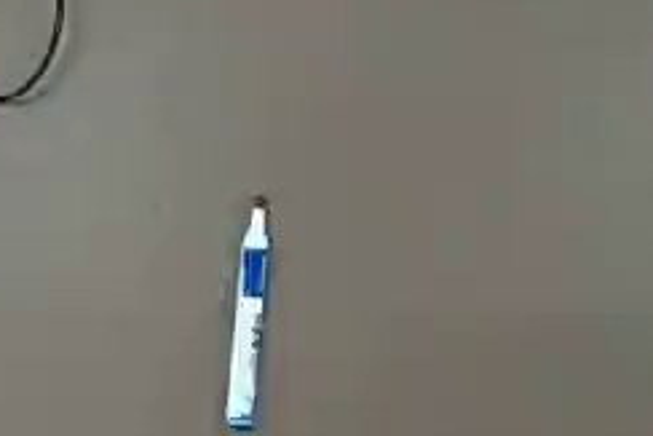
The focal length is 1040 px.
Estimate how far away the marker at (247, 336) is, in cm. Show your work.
Real size ≈ 13.6 cm
Opposite edges: (239, 429), (260, 198)
Apparent size = √((260 − 239)² + (429 − 198)²) = 232 px
Depth = focal length × real size ÷ apparent size = 1040 × 13.6 ÷ 232 = 61.0 cm
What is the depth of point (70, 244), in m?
0.61
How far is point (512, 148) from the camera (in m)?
0.60
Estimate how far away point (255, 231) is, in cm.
60.5
